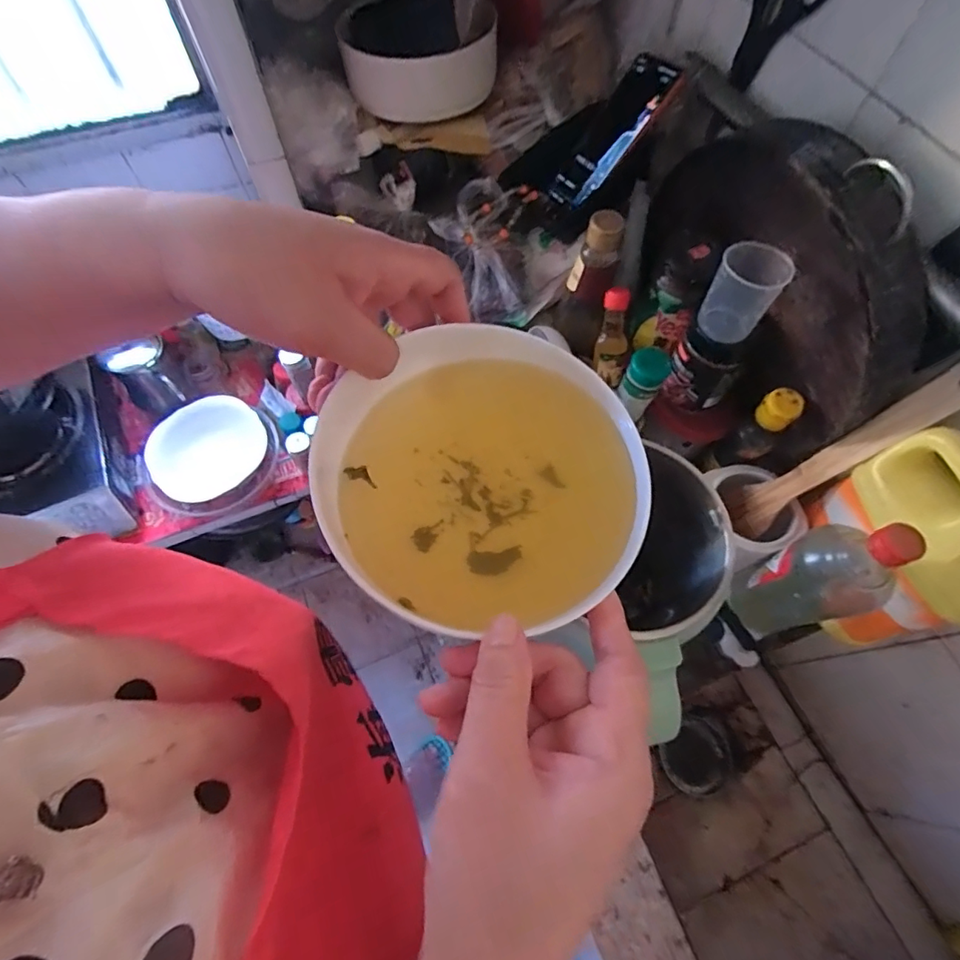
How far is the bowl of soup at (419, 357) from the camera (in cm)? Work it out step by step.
Opposite edges: (309, 481), (651, 481)
Real span ~ 18.0 cm
Span in pixels = 651 - 309 = 342 px
Focal length ~ 500 px
Depth = focal length * real span / span in pixels = 500 * 18.0 / 342 = 26.3 cm
